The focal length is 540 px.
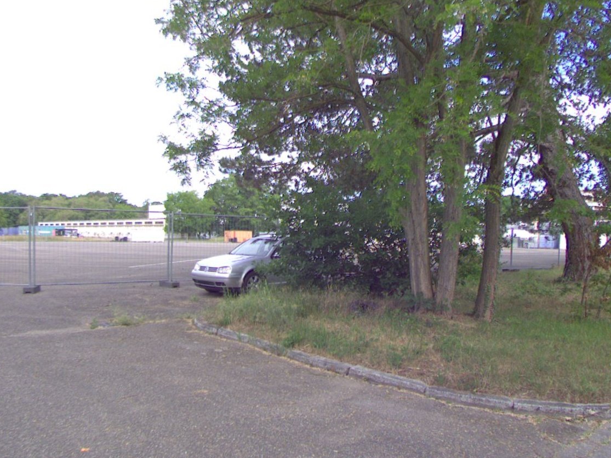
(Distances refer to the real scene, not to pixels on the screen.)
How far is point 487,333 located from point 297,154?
15.2 ft

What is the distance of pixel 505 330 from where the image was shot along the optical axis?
7764 millimetres

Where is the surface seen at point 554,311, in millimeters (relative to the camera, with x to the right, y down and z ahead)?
(4543, 1461, 10246)

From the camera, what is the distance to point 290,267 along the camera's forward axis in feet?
35.2

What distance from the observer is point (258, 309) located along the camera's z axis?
8585mm

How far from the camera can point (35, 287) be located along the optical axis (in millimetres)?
12418

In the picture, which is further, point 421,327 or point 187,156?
point 187,156

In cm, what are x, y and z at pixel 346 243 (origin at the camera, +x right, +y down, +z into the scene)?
(72, 25, 981)

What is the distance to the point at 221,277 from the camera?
39.8ft

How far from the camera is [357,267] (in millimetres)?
11081

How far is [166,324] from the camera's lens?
9011mm

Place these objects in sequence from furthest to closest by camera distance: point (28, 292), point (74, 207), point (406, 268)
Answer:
point (74, 207)
point (28, 292)
point (406, 268)

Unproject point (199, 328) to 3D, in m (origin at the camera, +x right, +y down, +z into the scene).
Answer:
(-1.70, 1.53, 8.58)

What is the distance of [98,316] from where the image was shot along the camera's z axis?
955cm

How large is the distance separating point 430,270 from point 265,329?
3.59 meters

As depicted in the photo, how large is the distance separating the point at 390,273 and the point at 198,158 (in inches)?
167

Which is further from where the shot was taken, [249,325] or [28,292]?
[28,292]

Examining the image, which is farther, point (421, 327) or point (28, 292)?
point (28, 292)

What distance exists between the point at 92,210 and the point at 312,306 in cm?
734

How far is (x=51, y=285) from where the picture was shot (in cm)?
1363

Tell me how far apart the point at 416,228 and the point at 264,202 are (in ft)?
8.74

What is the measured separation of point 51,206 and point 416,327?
9.49m

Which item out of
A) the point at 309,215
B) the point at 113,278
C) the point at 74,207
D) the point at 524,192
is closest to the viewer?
the point at 309,215
